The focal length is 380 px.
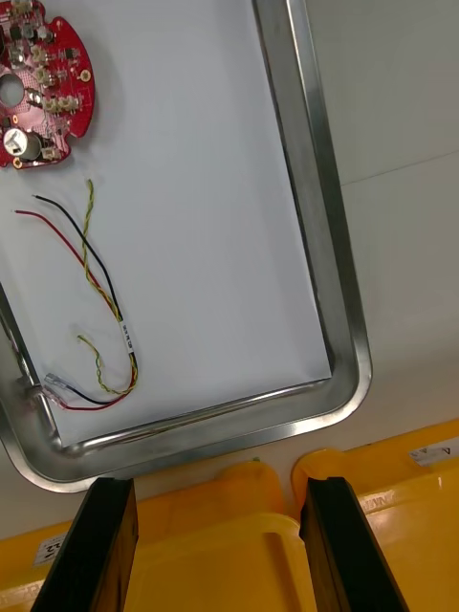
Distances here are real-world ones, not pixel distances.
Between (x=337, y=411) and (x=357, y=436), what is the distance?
0.06 metres

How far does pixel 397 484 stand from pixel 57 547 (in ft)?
0.81

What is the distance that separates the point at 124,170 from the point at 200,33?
0.10 metres

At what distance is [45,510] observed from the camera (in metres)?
0.30

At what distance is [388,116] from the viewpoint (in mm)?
254

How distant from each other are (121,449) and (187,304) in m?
0.12

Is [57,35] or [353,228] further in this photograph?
[353,228]

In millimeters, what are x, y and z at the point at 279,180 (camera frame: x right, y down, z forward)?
(40, -85, 256)

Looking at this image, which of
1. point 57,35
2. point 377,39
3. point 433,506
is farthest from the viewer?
point 433,506

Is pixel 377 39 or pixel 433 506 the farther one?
pixel 433 506

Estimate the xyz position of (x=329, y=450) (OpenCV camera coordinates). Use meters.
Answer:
(0.088, 0.118, 0.305)

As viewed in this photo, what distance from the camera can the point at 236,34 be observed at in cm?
23.4

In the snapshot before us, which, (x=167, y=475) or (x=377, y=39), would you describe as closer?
(x=377, y=39)

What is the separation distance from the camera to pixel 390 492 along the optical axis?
0.24 m

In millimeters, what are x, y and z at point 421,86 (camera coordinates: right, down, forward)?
(135, -148, 251)

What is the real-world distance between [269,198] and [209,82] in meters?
0.08

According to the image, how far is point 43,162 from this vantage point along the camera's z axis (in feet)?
0.77

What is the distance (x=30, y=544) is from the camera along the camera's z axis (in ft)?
0.96

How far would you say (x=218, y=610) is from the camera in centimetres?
33.5

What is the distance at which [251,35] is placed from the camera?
0.23 metres

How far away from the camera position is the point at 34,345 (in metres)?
0.27

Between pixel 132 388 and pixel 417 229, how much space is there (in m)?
0.24

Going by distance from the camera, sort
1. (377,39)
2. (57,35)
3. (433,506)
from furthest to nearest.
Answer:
(433,506), (377,39), (57,35)
